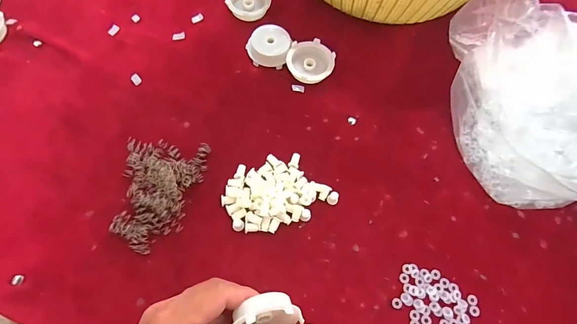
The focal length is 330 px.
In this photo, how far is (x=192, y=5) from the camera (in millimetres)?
442

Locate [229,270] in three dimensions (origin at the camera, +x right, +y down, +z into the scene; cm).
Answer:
(-5.7, 10.6, 32.0)

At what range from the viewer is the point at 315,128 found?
38.8 centimetres

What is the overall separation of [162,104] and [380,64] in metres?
0.27

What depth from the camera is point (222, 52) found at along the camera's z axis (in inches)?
16.43

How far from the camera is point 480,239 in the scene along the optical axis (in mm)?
346

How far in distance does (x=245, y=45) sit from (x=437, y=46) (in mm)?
248

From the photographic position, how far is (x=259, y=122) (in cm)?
38.2

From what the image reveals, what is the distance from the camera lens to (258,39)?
406 millimetres

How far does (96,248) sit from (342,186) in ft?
0.84

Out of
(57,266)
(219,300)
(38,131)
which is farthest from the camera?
(38,131)

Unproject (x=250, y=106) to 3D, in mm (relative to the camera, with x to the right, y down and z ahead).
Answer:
(-45, -66, 391)

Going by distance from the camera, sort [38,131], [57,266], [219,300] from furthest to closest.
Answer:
[38,131] > [57,266] > [219,300]

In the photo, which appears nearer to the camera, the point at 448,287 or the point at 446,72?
the point at 448,287

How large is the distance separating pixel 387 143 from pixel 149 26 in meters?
0.34

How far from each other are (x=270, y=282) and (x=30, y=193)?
0.892ft

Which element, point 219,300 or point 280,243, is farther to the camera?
point 280,243

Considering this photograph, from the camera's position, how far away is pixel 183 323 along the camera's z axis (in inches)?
8.89

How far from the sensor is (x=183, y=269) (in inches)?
12.55

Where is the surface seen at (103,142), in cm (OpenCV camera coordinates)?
(-21.0, -2.2, 37.2)

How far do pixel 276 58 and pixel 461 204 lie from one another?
271 mm

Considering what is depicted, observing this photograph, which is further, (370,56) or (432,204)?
(370,56)

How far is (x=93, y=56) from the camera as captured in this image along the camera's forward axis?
405 millimetres
